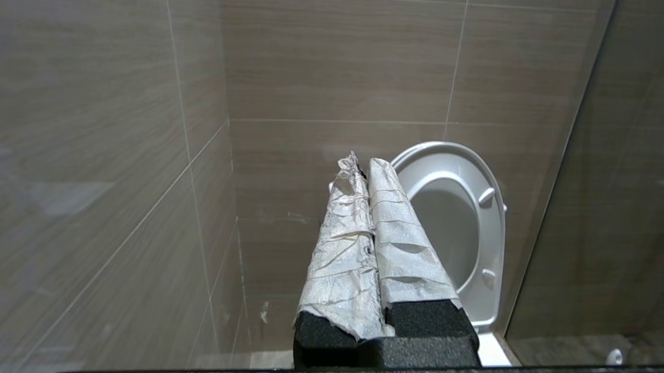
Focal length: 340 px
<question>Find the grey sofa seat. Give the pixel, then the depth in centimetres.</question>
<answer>grey sofa seat not visible</answer>
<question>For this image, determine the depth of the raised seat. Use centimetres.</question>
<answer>77.2 centimetres</answer>
